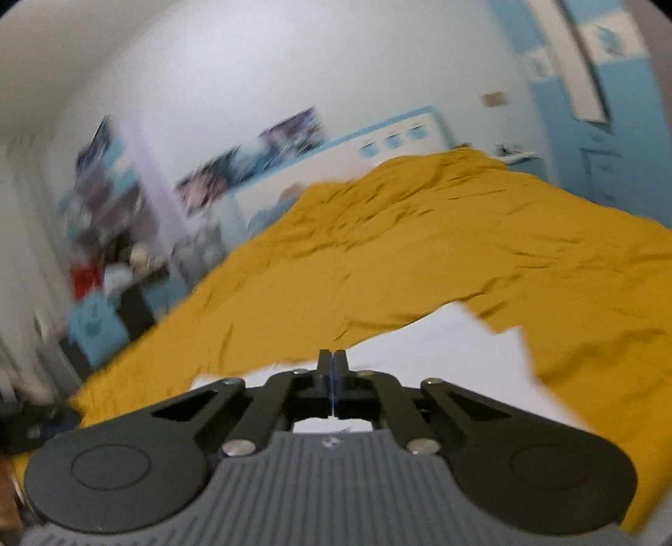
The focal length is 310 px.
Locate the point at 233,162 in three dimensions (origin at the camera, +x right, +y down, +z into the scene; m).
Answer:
(-0.754, -0.868, 2.035)

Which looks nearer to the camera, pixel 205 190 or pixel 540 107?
pixel 540 107

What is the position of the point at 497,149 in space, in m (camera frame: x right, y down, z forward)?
(0.957, -0.809, 1.588)

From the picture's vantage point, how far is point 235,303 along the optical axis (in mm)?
1002

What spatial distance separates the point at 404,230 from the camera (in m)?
0.912

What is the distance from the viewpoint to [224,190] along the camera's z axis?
212.7 centimetres

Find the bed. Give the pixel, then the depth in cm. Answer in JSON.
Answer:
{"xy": [420, 252], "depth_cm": 71.7}

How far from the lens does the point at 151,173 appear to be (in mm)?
2099

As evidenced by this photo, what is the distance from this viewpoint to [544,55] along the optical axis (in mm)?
1040

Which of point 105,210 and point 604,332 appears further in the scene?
point 105,210

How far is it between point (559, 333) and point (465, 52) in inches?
76.42

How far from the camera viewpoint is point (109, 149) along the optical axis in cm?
193.9

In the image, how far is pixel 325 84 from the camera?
5.562 ft

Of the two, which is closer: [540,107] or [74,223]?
[540,107]

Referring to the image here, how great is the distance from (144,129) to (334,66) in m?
1.655

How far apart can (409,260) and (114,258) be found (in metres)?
2.839

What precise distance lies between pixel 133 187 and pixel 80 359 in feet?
4.576

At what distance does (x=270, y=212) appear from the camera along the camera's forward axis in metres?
1.734
